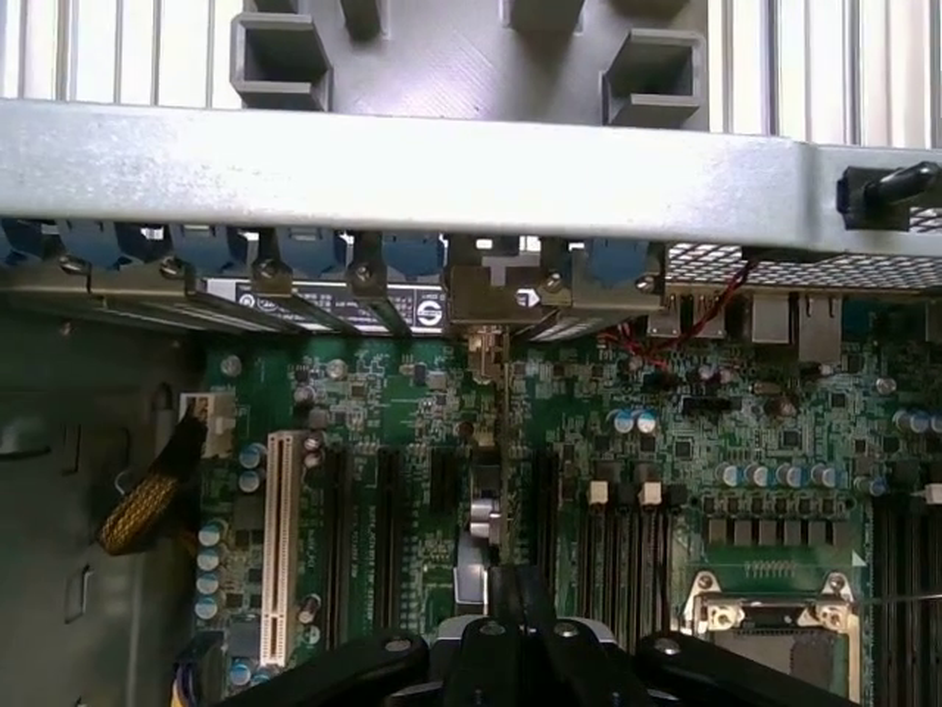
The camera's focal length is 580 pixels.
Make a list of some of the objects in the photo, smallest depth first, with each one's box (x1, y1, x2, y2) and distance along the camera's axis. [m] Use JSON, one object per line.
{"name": "red wire", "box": [601, 261, 757, 368], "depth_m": 0.220}
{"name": "green motherboard", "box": [196, 337, 938, 704], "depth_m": 0.236}

